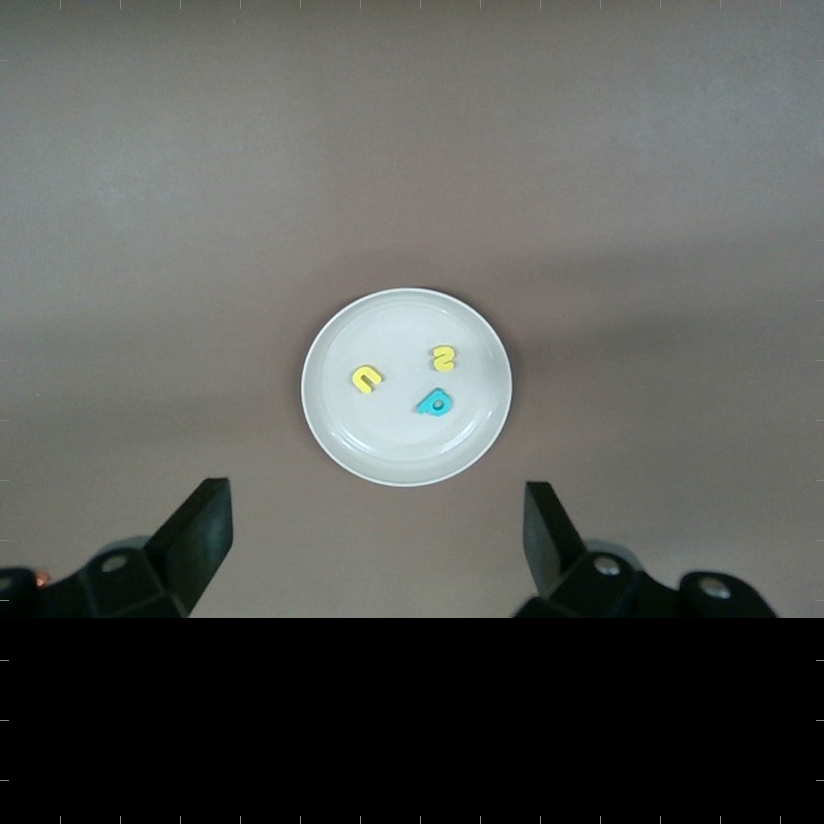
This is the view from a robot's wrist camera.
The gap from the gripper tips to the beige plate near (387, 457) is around 35 centimeters.
